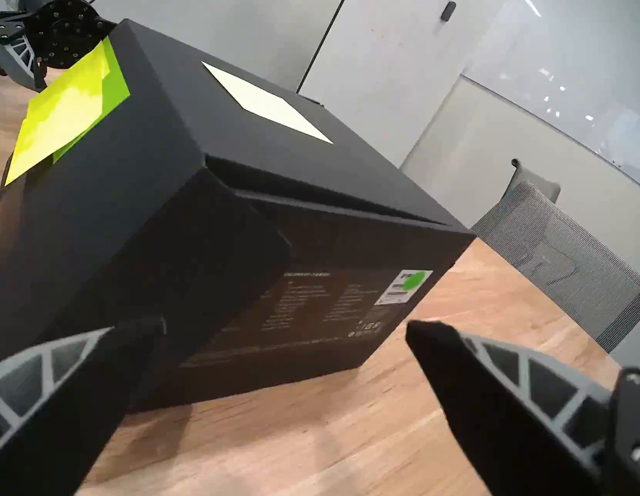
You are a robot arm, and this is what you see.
What depth would a depth sensor at the camera report for the box at (170, 197)? Don't use digits.
Answer:
twelve centimetres
Say the depth of the surface at (91, 81). Don't use digits.
Answer:
twenty-one centimetres
Estimate the depth separation of the surface at (512, 248) relative to the surface at (27, 208). Don't use digits.
Answer:
eighty-one centimetres
Which of the surface at (132, 242) and the surface at (499, 103) is at the front, depth-wise?
Answer:
the surface at (132, 242)
How much distance separates the camera from the surface at (128, 179)? Don't use digits.
Answer:
fourteen centimetres
Looking at this photo, what's the depth of the surface at (40, 131)? Don't use digits.
Answer:
twenty-one centimetres
